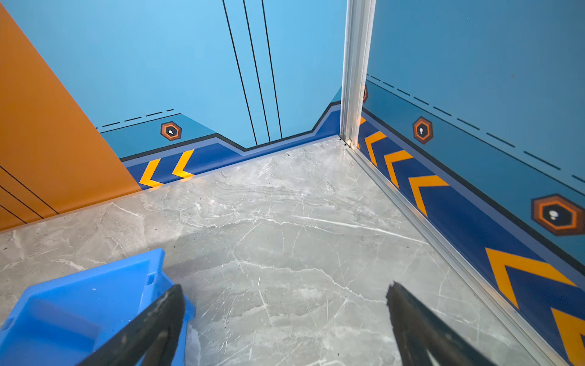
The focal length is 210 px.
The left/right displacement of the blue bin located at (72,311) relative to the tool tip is 0.270 meters to the left.
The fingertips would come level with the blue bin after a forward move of 0.101 meters.
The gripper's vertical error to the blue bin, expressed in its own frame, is 0.172 meters down.
